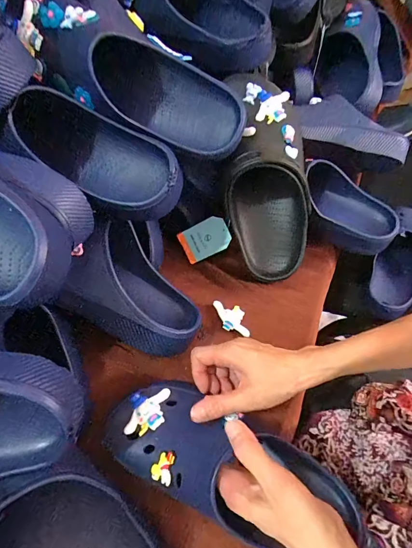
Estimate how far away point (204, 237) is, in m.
0.503
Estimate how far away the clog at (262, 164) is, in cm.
44.4
